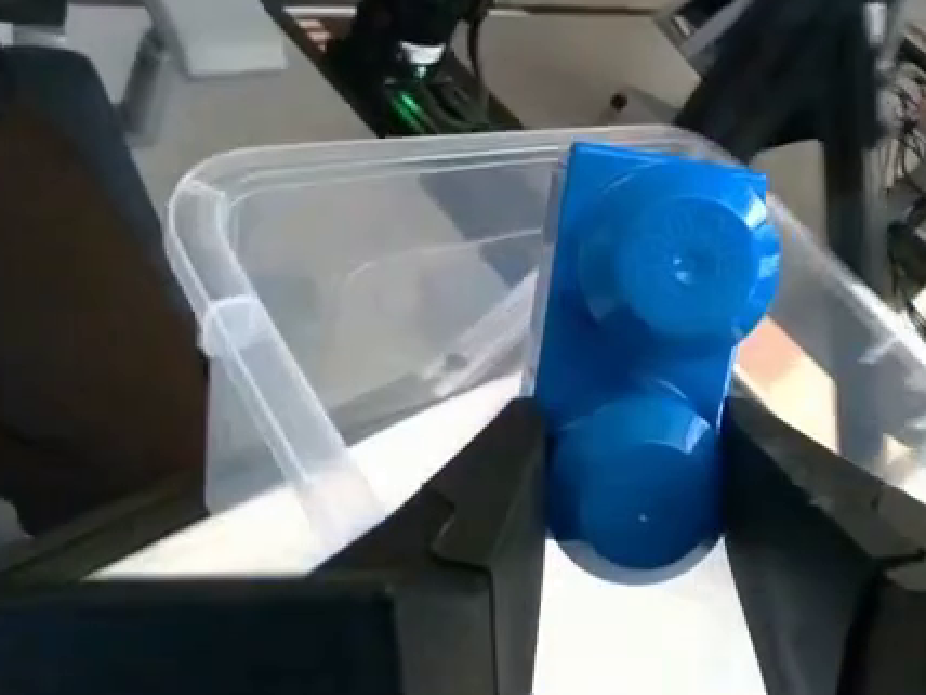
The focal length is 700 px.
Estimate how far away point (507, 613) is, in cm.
7.0
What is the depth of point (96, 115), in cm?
78.3
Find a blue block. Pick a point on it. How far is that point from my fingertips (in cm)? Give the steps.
Where the fingertips would meet: at (623, 441), depth ≈ 10.9 cm
Blue block: at (656, 291), depth ≈ 9.4 cm
Ahead = object depth − fingertip depth = 9.4 − 10.9 = -1.5 cm
Right of the fingertips ≈ 0.3 cm
Down from the fingertips ≈ -2.3 cm
Distance = √(ahead² + right² + down²) = √((-1.5)² + 0.3² + (-2.3)²) = 2.8 cm
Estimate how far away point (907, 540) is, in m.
0.064
